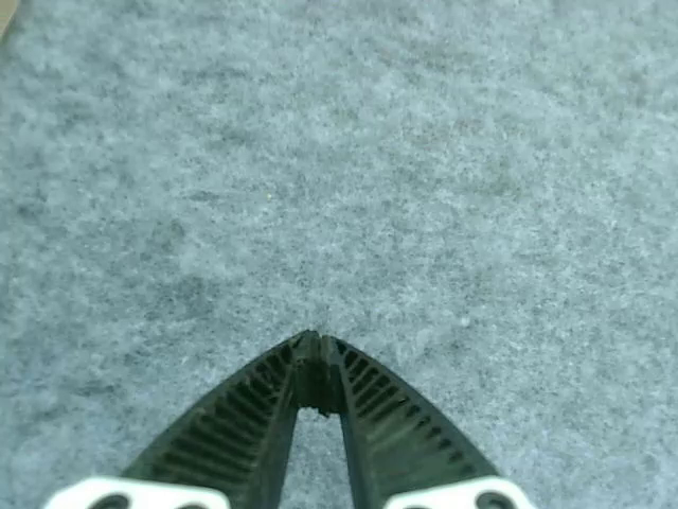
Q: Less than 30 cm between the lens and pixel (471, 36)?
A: yes
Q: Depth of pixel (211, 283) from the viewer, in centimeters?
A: about 14 cm
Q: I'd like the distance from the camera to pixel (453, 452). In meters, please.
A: about 0.08 m
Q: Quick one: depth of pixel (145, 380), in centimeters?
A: about 13 cm
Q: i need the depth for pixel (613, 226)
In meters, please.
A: about 0.17 m
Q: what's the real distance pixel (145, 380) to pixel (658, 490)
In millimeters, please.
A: about 160 mm
